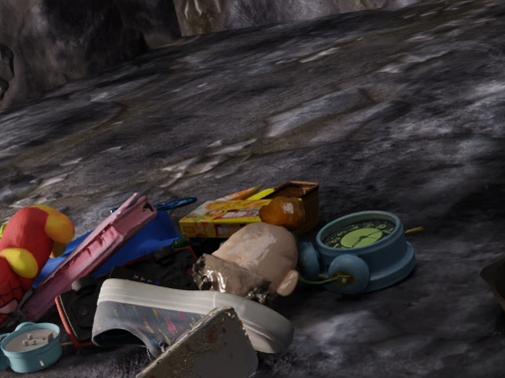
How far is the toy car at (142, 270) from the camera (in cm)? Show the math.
Edge pixels: (62, 326), (194, 254)
Actual size parallel to the image plane ≈ 18.6 cm
Size in the image = √((194 − 62)² + (326 − 254)²) = 150 px
Focal length ≈ 920 px
Distance = focal length × actual size ÷ size in the image = 920 × 18.6 ÷ 150 = 114.1 cm
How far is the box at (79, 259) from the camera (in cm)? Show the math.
Edge pixels: (21, 316), (149, 200)
Actual size parallel to the image plane ≈ 22.6 cm
Size in the image = √((149 − 21)² + (316 − 200)²) = 173 px
Distance = focal length × actual size ÷ size in the image = 920 × 22.6 ÷ 173 = 120.2 cm
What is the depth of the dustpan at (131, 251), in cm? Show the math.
Edge pixels: (33, 284), (176, 223)
Actual size parallel to the image plane ≈ 22.8 cm
Size in the image = √((176 − 33)² + (284 − 223)²) = 155 px
Distance = focal length × actual size ÷ size in the image = 920 × 22.8 ÷ 155 = 135.3 cm
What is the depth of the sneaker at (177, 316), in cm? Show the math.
Edge pixels: (95, 310), (292, 335)
Actual size parallel to the image plane ≈ 21.5 cm
Size in the image = √((292 − 95)² + (335 − 310)²) = 199 px
Distance = focal length × actual size ÷ size in the image = 920 × 21.5 ÷ 199 = 99.4 cm
